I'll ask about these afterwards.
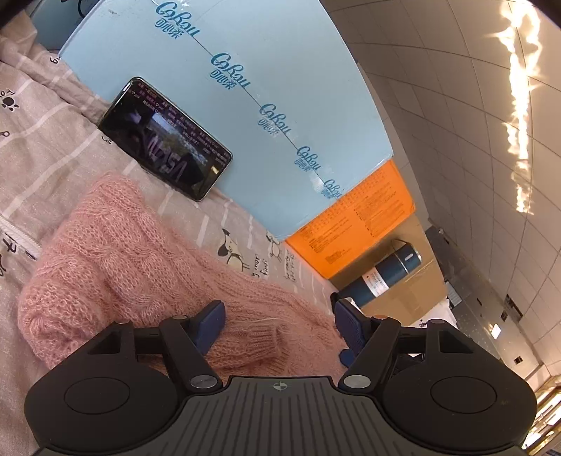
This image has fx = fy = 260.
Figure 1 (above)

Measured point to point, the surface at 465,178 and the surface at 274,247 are 386.0 cm apart.
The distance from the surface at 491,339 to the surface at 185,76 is 727.6 cm.
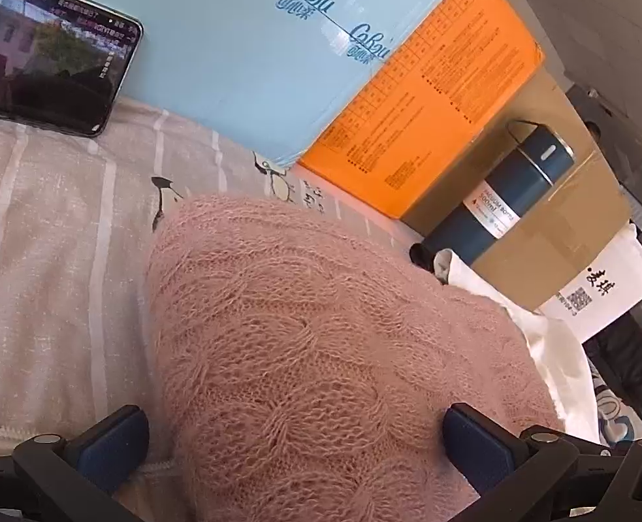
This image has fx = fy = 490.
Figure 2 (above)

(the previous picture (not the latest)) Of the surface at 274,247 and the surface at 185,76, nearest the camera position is the surface at 185,76.
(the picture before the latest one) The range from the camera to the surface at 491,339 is 455.5 cm.
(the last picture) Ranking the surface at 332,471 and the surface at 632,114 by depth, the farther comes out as the surface at 632,114.
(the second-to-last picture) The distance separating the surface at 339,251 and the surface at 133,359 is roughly 56.6 cm.
